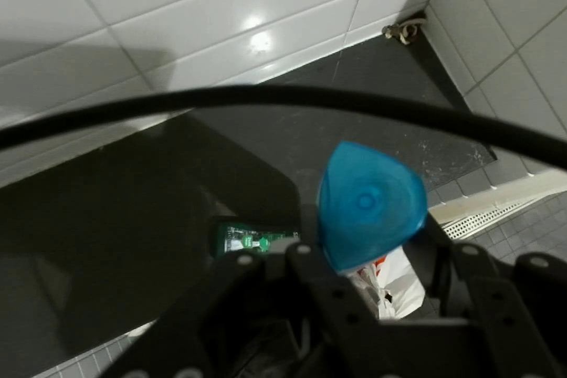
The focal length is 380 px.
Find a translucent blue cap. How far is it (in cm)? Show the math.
Location: (374, 210)
Opposite edges: (350, 268), (388, 156)
Size in pixels = √((388 - 350)² + (268 - 156)²) = 118 px
True size ≈ 4.8 cm
Depth = focal length · true size / size in pixels = 380 · 4.8 / 118 = 15.5 cm
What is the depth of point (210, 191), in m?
0.450
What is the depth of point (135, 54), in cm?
32.5
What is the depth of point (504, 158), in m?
0.460
